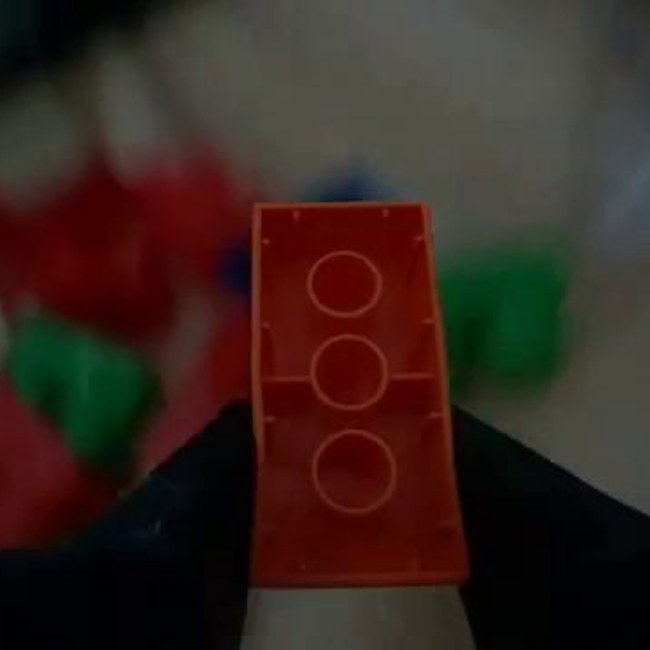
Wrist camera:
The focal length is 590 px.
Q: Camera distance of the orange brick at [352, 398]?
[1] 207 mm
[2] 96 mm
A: 2
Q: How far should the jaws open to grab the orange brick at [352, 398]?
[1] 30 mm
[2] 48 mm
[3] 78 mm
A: 1
